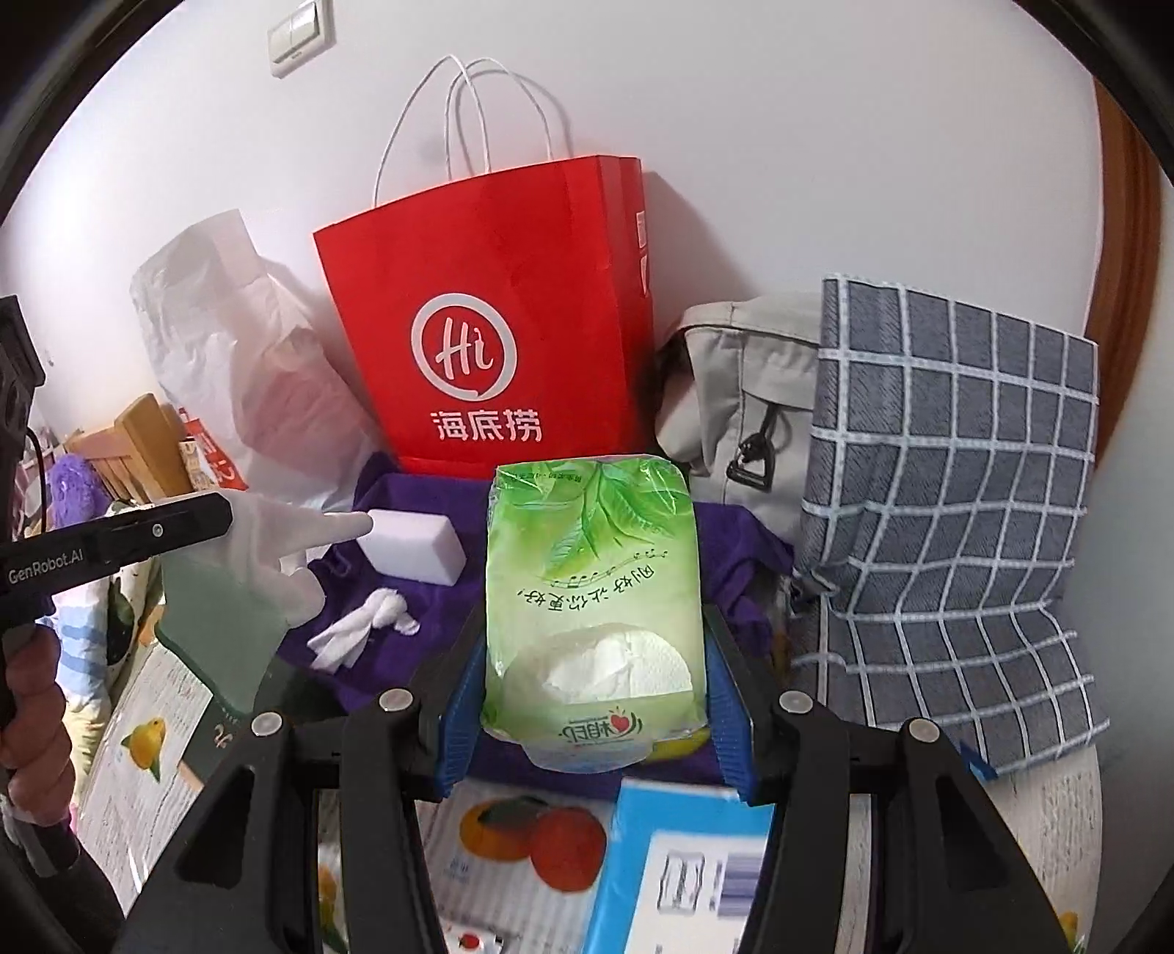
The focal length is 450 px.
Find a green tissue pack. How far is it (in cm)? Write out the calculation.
Location: (593, 588)
Endpoints: (487, 615), (700, 612)
Apparent span = sqrt((700 - 487)^2 + (615 - 612)^2) = 213 px
Real span: about 5.0 cm
Distance = focal length * real span / apparent span = 450 * 5.0 / 213 = 10.6 cm
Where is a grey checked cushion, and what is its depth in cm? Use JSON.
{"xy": [955, 422], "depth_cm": 19.9}
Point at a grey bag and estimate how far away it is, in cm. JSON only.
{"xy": [735, 419], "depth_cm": 30.3}
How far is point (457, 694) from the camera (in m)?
0.080
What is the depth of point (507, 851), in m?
0.192
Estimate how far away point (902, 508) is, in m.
0.222
